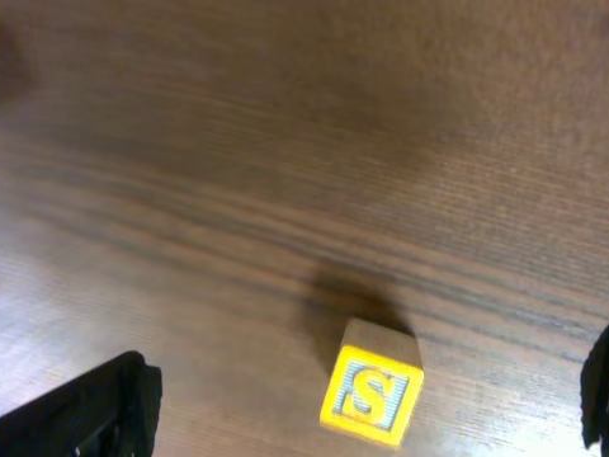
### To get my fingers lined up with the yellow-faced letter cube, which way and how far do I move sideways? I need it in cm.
0.5 to the right

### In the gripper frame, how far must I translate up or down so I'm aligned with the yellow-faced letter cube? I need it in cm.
1.3 up

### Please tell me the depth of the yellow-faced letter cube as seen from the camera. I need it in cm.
7.7

